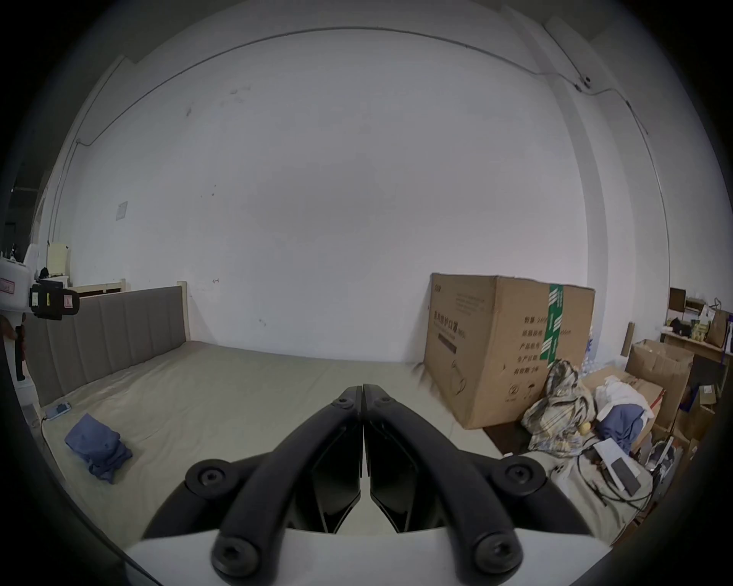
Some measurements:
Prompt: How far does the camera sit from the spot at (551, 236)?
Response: roughly 111.7 centimeters

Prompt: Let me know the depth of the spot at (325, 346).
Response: roughly 116.7 centimeters

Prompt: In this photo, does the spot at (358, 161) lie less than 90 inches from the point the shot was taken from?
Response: yes

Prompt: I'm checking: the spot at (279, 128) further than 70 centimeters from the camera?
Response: yes

